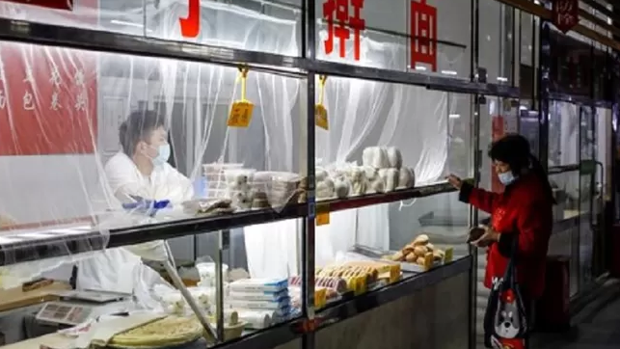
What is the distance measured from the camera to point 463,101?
21.3 feet

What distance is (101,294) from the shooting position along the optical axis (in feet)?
15.0

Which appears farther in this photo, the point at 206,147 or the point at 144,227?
the point at 206,147

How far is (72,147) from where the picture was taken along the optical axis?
356 centimetres

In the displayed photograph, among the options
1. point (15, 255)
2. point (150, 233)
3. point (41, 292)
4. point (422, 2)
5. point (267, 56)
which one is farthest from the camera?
point (422, 2)

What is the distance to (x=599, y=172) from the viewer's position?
10485 mm

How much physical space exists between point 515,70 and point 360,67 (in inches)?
128

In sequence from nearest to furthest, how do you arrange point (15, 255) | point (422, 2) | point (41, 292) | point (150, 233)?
point (15, 255) → point (150, 233) → point (41, 292) → point (422, 2)

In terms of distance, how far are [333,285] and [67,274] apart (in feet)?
4.81

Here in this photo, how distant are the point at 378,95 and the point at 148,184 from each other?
93.2 inches

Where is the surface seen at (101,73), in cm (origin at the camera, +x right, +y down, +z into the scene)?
(-87, -42, 375)

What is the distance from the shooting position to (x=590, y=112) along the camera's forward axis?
1021cm

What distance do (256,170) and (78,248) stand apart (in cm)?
163

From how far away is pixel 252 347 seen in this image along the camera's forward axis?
3.94 m

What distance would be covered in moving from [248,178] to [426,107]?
2.60 meters

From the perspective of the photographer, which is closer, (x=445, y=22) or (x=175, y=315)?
(x=175, y=315)

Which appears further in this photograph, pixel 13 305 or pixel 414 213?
pixel 414 213

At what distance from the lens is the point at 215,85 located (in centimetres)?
421

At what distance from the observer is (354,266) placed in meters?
5.20

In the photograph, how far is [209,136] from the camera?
4.30m

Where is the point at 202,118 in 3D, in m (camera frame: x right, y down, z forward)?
(-0.51, -0.27, 4.23)

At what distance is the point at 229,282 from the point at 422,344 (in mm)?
1780

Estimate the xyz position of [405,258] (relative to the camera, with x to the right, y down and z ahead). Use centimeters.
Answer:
(63, 55, 580)
